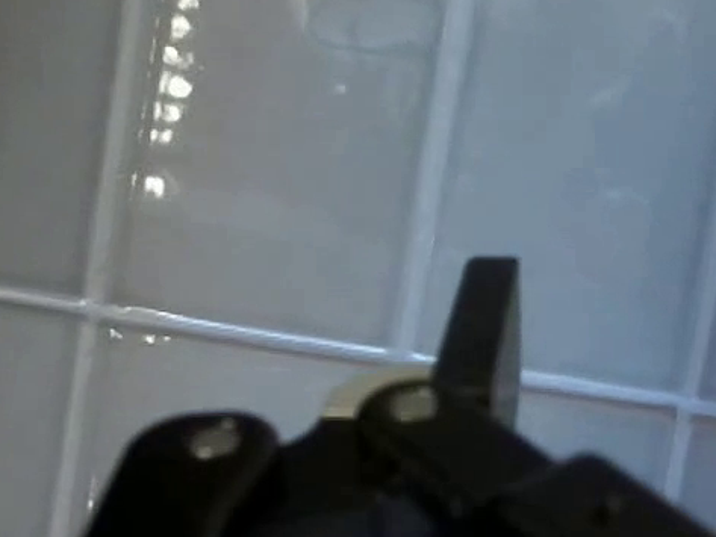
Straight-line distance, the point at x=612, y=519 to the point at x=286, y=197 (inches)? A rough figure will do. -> It's about 12 inches.
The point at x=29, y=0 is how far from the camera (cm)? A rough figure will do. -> 39 centimeters, roughly.
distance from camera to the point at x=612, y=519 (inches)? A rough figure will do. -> That's 4 inches.
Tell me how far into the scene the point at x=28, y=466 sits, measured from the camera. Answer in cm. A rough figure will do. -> Somewhere near 42 centimeters.
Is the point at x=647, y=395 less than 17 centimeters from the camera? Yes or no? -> No.
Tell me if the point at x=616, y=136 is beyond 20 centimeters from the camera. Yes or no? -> Yes.
